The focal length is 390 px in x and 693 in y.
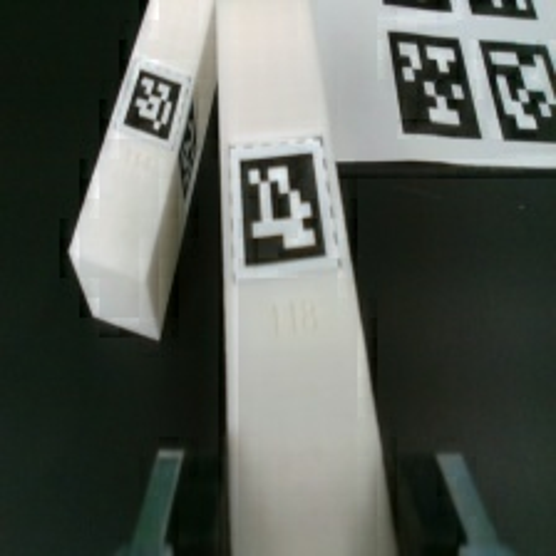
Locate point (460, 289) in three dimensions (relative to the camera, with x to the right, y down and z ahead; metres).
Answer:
(0.089, 0.004, 0.196)

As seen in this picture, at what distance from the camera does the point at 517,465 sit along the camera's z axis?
171 mm

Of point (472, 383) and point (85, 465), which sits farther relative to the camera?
point (472, 383)

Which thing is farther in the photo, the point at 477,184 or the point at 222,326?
the point at 477,184

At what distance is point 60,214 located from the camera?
0.189m

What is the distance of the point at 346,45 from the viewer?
0.789 ft

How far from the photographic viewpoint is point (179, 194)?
0.181 metres

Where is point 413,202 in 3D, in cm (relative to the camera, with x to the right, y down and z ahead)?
(7.0, -2.1, 20.9)

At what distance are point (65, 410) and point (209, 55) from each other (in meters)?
0.115

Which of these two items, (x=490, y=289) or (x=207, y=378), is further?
(x=490, y=289)

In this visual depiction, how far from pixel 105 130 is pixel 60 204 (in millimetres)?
32

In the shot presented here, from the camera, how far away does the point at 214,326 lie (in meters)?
0.178

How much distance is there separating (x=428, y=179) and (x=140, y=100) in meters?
0.149

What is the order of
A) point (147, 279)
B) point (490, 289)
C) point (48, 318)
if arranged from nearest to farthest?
point (147, 279) < point (48, 318) < point (490, 289)

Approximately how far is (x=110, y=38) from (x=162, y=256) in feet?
0.350

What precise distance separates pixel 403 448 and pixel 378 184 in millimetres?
81

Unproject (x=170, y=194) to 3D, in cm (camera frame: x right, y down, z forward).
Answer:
(-4.8, -1.9, 16.7)

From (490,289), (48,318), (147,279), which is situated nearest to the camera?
(147,279)

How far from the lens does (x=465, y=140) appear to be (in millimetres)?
226

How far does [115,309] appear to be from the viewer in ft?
0.545

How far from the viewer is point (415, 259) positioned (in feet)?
0.652

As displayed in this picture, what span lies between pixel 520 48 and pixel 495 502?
6.89 inches

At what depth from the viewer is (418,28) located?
25.1 centimetres
